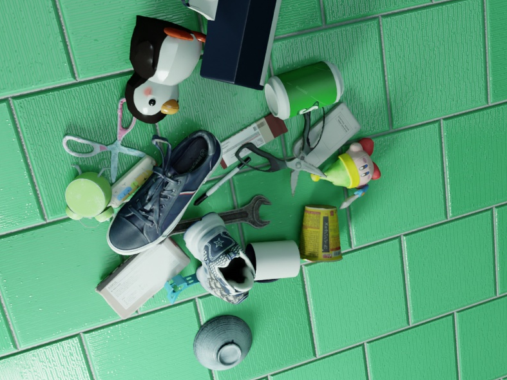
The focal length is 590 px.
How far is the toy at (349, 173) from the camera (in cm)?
126.0
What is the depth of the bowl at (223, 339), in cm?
129.6
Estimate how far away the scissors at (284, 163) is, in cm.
121.1
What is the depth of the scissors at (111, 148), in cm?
113.1
